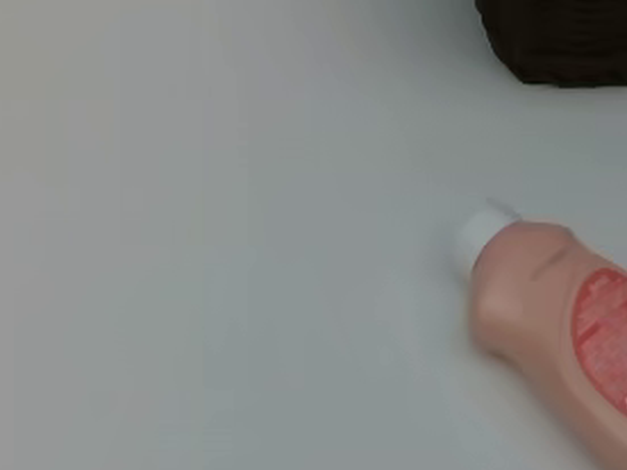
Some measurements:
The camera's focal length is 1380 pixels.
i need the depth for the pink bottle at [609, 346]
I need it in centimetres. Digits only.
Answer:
41.0
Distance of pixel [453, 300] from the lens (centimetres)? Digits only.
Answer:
46.6
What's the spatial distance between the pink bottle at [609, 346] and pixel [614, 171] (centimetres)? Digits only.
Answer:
10.9
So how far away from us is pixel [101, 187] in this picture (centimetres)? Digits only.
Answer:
51.3
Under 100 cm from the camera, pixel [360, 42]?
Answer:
yes
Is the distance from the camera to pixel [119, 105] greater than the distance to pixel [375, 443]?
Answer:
yes
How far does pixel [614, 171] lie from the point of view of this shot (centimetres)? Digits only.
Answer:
50.1
